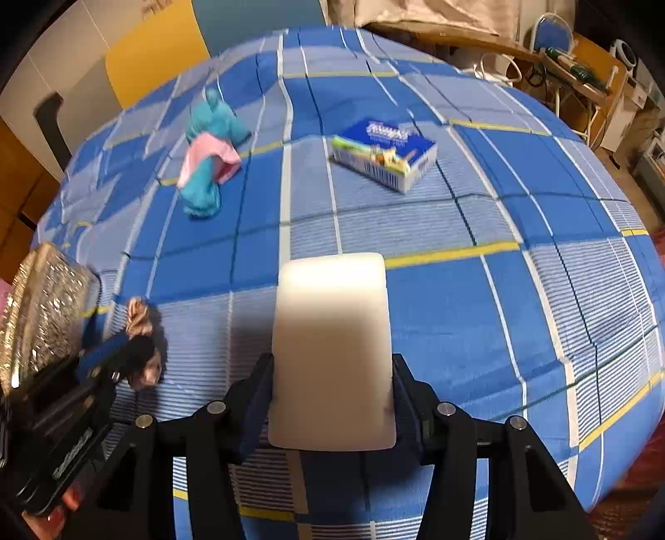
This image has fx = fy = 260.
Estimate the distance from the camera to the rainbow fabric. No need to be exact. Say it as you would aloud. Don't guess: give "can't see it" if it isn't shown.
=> can't see it
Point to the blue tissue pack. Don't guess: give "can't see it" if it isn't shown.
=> 385,154
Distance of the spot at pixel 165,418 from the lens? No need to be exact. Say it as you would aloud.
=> Fourteen centimetres
